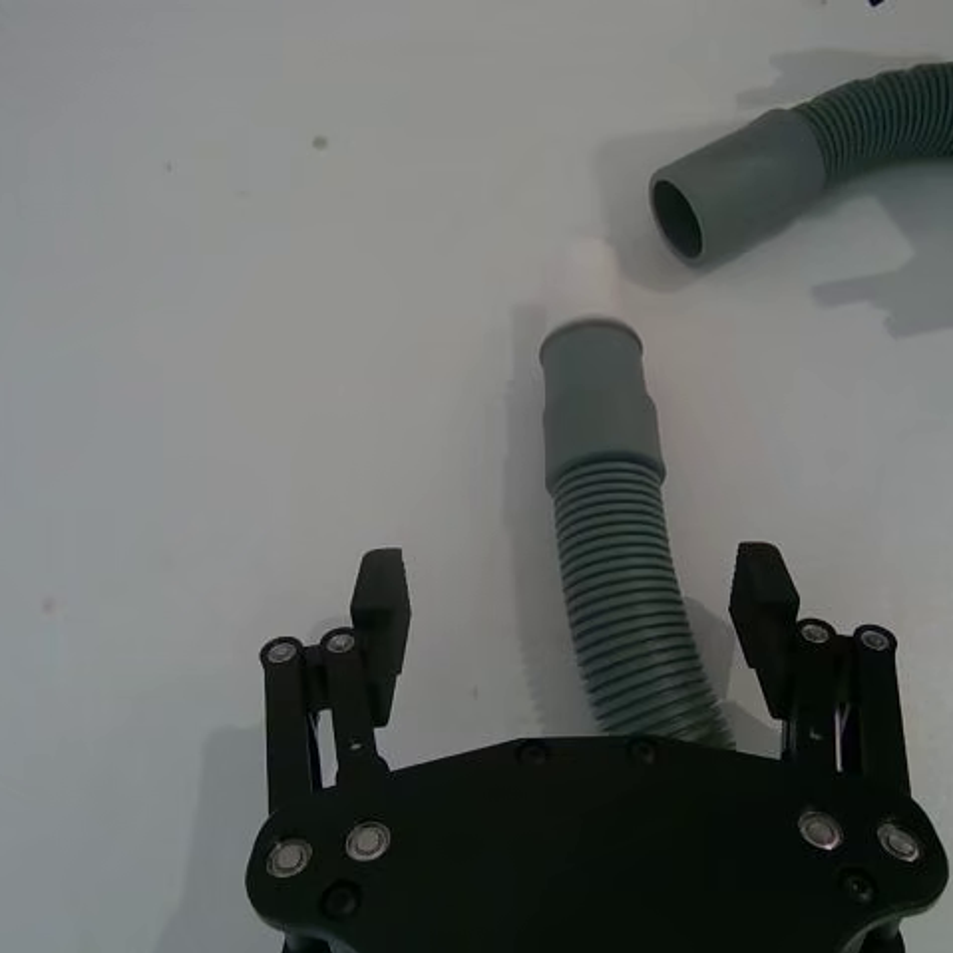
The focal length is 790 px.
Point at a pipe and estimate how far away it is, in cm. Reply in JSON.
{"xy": [601, 528], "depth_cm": 14.0}
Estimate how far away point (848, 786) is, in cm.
9.4
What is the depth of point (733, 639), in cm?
16.1
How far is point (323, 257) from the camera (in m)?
0.196
